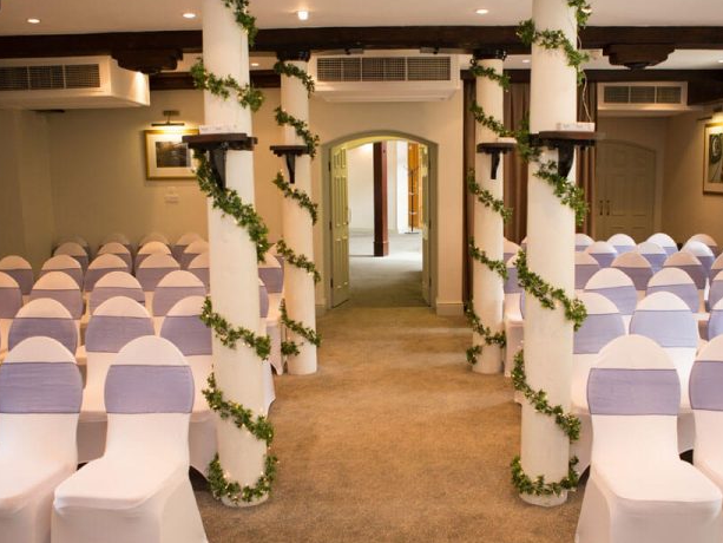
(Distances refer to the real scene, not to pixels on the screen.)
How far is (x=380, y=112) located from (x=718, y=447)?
24.5 ft

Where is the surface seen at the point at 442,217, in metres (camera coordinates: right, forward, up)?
(1.14, 10.54, 0.75)

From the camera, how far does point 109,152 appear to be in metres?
11.6

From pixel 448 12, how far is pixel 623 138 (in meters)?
7.53

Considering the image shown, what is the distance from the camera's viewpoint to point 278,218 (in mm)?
11596

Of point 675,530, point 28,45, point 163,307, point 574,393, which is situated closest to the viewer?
point 675,530

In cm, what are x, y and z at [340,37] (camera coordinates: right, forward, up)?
(-21, 748, 231)

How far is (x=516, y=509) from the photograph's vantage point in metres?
4.62

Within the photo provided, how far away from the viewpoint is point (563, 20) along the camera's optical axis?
443cm

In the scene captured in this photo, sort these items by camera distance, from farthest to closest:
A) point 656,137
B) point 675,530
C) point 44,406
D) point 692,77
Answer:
1. point 656,137
2. point 692,77
3. point 44,406
4. point 675,530

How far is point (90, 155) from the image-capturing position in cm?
1161

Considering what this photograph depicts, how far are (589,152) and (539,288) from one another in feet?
23.5

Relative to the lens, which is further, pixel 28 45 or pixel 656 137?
pixel 656 137

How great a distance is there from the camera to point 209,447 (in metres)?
4.92

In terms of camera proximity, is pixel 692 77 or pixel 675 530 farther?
pixel 692 77

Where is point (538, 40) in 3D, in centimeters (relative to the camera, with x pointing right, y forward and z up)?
(105, 446, 137)

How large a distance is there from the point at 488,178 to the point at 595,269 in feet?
4.71

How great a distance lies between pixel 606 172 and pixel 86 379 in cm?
1045

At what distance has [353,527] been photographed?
4.45 meters

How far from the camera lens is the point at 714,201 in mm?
11541

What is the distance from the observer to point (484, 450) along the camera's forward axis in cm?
554

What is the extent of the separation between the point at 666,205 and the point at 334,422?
9350 mm

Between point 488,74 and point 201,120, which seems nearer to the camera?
point 488,74
